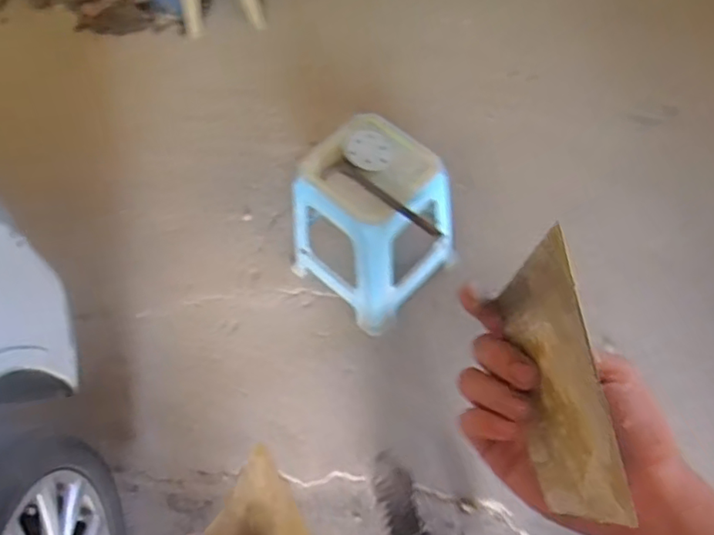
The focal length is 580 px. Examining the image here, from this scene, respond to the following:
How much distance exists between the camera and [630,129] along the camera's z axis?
2.146 meters

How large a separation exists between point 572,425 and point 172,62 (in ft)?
7.912

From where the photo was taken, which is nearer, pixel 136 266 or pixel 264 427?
pixel 264 427

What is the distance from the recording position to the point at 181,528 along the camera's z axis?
59.44 inches

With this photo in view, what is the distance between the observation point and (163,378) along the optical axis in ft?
5.466

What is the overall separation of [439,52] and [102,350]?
1603 millimetres

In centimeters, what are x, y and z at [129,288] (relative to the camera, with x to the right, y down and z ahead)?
(-71.7, 6.7, 183.3)

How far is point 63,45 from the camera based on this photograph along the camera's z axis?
98.57 inches

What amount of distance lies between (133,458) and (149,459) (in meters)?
0.045

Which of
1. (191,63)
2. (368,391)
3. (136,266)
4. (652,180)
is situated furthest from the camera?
(191,63)

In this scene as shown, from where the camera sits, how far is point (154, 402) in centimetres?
163.1

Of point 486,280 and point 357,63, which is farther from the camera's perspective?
point 357,63

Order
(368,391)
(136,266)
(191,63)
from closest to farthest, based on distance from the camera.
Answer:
(368,391) → (136,266) → (191,63)

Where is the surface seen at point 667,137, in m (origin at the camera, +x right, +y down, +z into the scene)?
(1.105, -0.463, 2.069)

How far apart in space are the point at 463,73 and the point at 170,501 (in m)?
1.784

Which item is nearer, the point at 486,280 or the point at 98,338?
the point at 98,338

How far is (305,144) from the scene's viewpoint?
6.891ft

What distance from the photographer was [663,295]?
196.8 cm

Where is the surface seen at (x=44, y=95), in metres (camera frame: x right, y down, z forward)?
(-1.237, -0.679, 2.298)

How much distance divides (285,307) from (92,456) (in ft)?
2.199

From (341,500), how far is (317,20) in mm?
1848

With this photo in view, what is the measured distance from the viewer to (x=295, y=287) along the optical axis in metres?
1.800

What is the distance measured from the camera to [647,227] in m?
2.115
